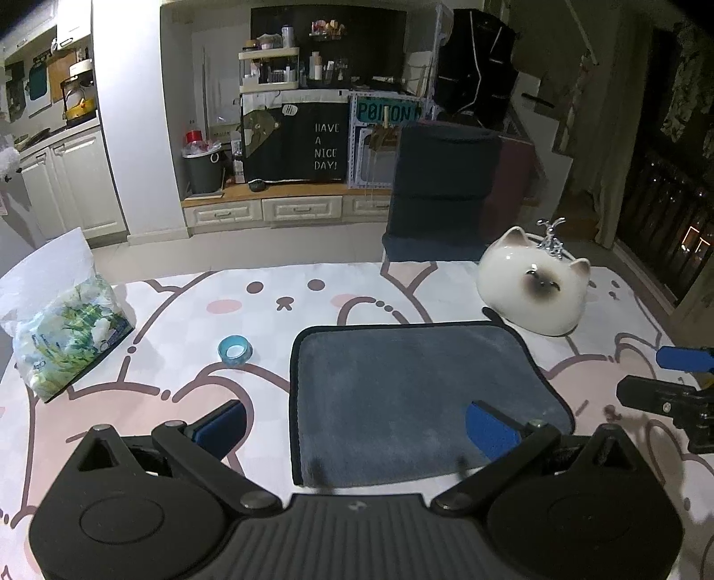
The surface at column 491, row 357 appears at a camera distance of 38.7 centimeters.
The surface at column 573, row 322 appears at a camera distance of 41.5 centimeters.
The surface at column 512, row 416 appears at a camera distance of 31.9 centimeters.
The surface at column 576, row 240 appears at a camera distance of 227.9 centimeters.
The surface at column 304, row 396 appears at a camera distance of 33.3 centimeters.
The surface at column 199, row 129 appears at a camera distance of 174.4 centimeters.
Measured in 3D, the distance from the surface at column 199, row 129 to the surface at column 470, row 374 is 225.4 centimeters.
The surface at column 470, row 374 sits 36.8 centimeters from the camera.
